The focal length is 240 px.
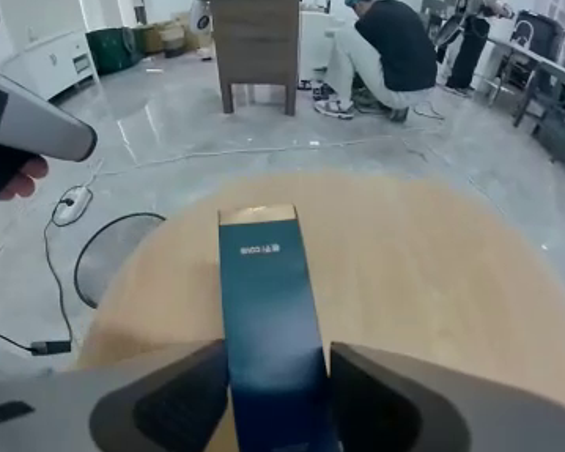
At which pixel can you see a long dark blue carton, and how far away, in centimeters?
(268, 405), 8.6 centimeters

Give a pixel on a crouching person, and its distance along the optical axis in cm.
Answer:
(384, 44), 100.1 cm

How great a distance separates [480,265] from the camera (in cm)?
19.6

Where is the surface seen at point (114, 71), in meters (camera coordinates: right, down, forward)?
(-2.279, -2.103, 2.485)

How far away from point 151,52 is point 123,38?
0.654m

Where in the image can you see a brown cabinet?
[254, 37]

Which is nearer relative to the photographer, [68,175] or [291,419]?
[291,419]

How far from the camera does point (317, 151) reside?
3.709 ft

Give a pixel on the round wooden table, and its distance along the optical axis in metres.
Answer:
[463,281], 0.186 metres

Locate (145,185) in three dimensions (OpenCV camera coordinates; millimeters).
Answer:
(-607, -183, 961)

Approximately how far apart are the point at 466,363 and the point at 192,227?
0.267 meters

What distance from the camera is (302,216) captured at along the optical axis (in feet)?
0.777

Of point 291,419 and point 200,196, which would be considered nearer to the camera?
point 291,419

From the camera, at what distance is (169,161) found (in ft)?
3.519

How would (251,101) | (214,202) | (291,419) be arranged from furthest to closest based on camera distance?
(251,101) > (214,202) > (291,419)

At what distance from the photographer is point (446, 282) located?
18.6cm

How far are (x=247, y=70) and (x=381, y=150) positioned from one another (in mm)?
859

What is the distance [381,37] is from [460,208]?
4.076ft

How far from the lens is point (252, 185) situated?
0.270m

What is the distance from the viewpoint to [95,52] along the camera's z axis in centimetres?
217.6

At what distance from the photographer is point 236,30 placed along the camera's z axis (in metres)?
1.026
